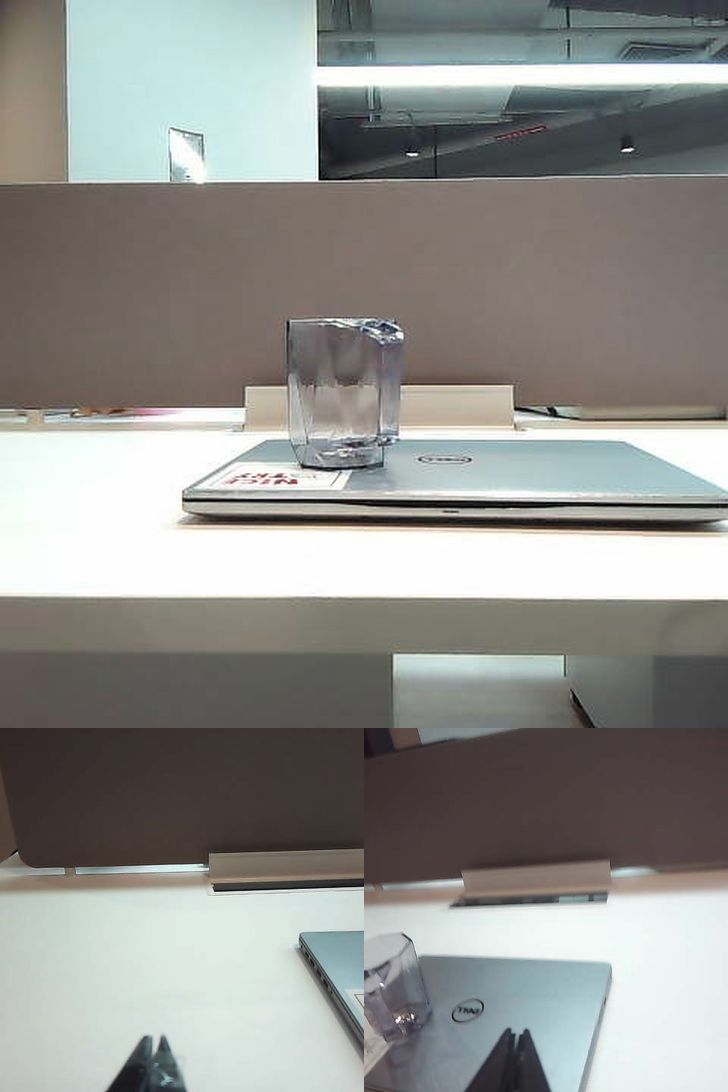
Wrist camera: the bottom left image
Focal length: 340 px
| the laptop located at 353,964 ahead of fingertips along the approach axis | 26.7 centimeters |
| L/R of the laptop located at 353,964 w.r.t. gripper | right |
